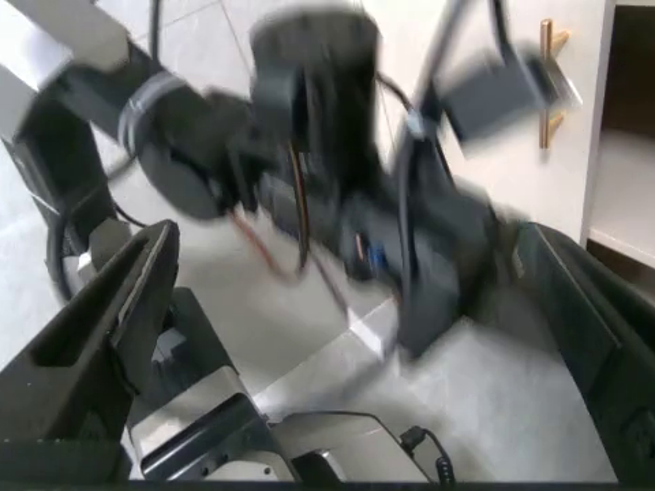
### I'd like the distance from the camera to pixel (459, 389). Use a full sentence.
The depth at pixel (459, 389) is 91.7 centimeters.

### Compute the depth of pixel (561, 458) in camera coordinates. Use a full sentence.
Pixel (561, 458) sits 76.9 centimeters from the camera.

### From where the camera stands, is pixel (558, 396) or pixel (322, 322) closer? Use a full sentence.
In the comparison between pixel (558, 396) and pixel (322, 322), the closer to the camera is pixel (558, 396).

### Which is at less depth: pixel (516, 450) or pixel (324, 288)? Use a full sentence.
For pixel (516, 450) versus pixel (324, 288), closer to the camera is pixel (516, 450).

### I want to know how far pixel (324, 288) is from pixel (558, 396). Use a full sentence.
Going straight from pixel (324, 288) to pixel (558, 396) covers 52.5 centimeters.

